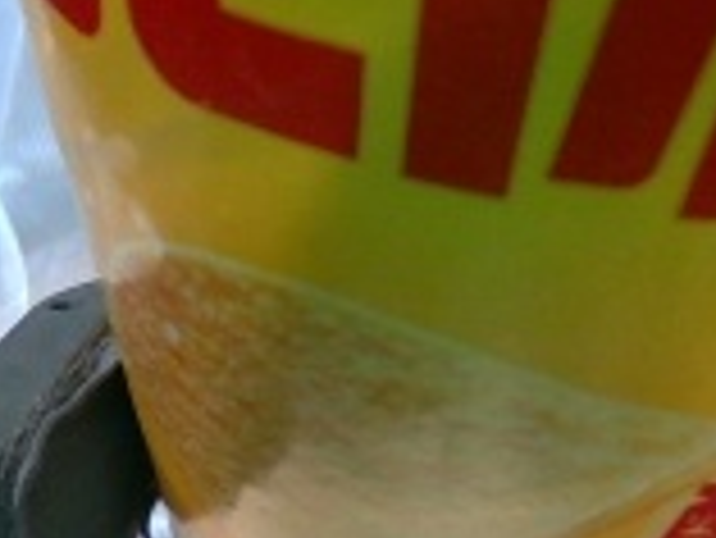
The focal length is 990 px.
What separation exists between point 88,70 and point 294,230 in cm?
1.3

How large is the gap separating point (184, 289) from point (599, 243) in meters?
0.02

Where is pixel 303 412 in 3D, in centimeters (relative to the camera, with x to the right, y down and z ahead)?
(-0.3, 0.8, 5.7)

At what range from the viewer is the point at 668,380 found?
0.05 meters

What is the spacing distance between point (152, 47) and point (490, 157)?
16 millimetres

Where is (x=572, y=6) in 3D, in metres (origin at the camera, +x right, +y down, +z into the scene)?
(0.008, -0.010, 0.038)

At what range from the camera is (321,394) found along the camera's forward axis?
0.06 m

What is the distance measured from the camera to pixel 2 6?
1.058ft

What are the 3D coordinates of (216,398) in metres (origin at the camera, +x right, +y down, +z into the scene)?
(-0.009, 0.008, 0.061)

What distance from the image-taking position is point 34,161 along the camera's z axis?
0.36 m

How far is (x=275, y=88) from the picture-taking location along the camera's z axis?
44 mm

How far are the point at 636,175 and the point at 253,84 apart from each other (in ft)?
0.06

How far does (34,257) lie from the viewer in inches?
14.55

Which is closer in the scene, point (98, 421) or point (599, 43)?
point (599, 43)

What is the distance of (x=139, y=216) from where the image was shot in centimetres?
5.5

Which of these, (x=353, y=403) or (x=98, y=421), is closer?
(x=353, y=403)

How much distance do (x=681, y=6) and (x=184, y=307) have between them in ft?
0.11

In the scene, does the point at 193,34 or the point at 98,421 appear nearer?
the point at 193,34

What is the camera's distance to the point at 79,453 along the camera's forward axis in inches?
3.06

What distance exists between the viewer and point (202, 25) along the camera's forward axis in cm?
4.3
